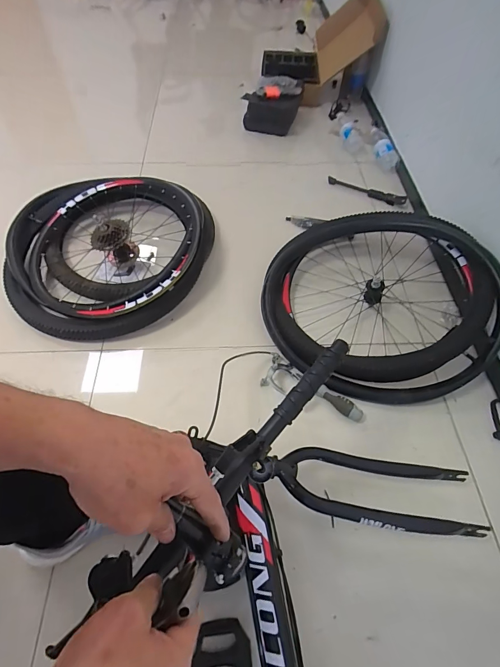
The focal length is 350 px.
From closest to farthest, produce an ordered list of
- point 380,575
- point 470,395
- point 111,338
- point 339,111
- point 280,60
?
point 380,575, point 470,395, point 111,338, point 339,111, point 280,60

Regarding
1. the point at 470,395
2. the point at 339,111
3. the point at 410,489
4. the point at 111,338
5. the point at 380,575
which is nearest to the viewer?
the point at 380,575

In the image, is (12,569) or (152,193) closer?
(12,569)

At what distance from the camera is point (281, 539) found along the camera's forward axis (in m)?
0.637

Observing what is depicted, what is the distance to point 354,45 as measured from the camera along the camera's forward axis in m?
1.348

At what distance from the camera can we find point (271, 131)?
4.196ft

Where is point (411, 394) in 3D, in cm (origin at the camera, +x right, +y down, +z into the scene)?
(34.6, 13.1, 75.1)

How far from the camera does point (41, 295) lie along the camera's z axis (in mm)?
901

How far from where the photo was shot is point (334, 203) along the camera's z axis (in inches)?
46.26

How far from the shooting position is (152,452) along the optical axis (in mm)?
257

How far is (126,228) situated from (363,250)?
0.678 metres

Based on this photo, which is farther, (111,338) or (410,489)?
(111,338)

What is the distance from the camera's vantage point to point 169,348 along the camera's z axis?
867mm

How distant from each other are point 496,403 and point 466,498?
0.235m

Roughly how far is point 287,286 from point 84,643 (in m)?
0.789

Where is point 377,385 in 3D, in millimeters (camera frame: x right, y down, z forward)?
(286, 116, 787)

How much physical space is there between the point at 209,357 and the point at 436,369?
20.02 inches

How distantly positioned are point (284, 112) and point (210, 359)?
3.141ft

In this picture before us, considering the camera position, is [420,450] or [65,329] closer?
[420,450]

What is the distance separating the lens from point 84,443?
0.759ft

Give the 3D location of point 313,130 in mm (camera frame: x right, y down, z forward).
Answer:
(245, -788, 1363)

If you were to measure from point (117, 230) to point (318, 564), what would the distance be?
34.43 inches

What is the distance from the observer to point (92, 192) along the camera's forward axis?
3.414ft
